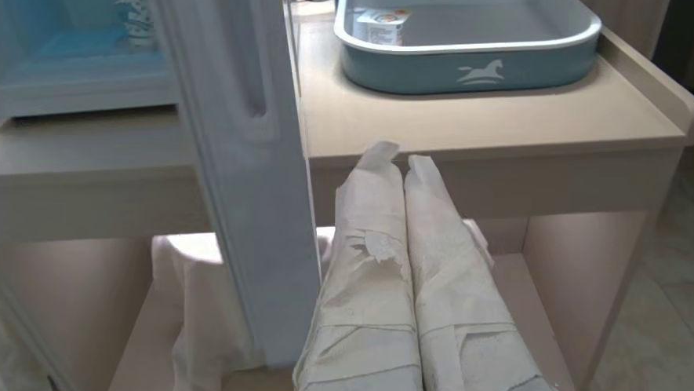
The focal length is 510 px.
1. The surface at x=114, y=194 vs the surface at x=682, y=41, which is nearer the lens?
A. the surface at x=114, y=194
B. the surface at x=682, y=41
A. the surface at x=114, y=194
2. How far is the surface at x=65, y=135 from me, looking through this camera?
A. 61.1cm
B. 100.9cm
A. 61.1cm
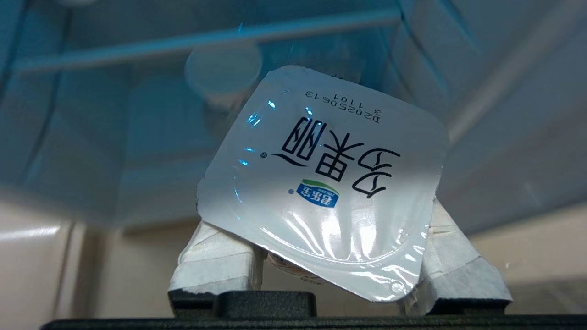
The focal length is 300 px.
3. The surface at x=473, y=155 vs the surface at x=37, y=97, which is nearer the lens?
A. the surface at x=473, y=155
B. the surface at x=37, y=97
A. the surface at x=473, y=155
4. How far is the surface at x=34, y=118 from me, looking through this camera?
A. 24.0cm
B. 39.9cm
A. 24.0cm
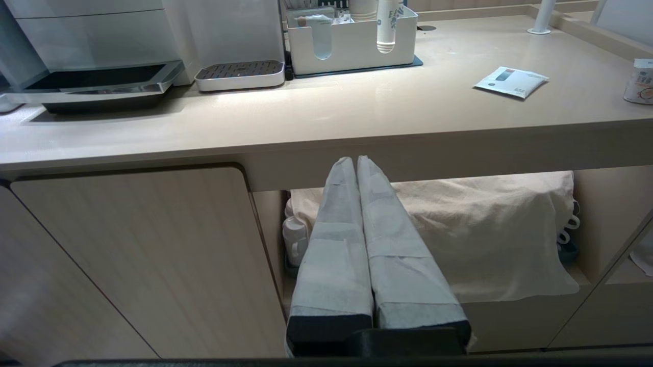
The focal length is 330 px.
5. The surface at x=301, y=64 vs the surface at x=447, y=200, which is nearer the lens?
A. the surface at x=447, y=200
B. the surface at x=301, y=64
B. the surface at x=301, y=64
6. How far is the surface at x=518, y=186 from me, looking through this camera?
A. 83.6cm
B. 39.1cm
A. 83.6cm
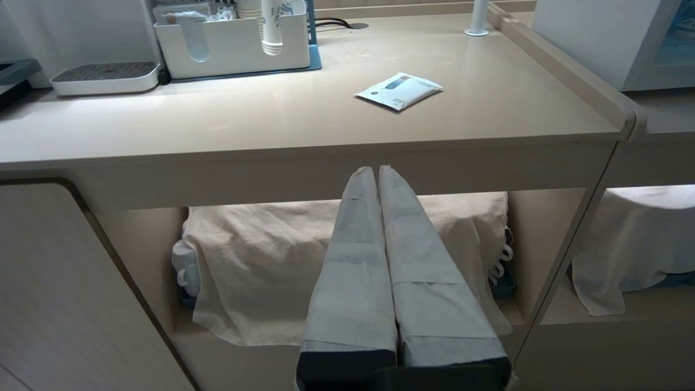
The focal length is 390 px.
7. The surface at x=38, y=43 vs the tabletop seen at x=295, y=117, which is nearer the lens?
A. the tabletop seen at x=295, y=117
B. the surface at x=38, y=43
A. the tabletop seen at x=295, y=117
8. How far is the surface at x=643, y=292 from me, looking through this camera?
A. 200.8cm
B. 41.6cm
C. 91.4cm
C. 91.4cm
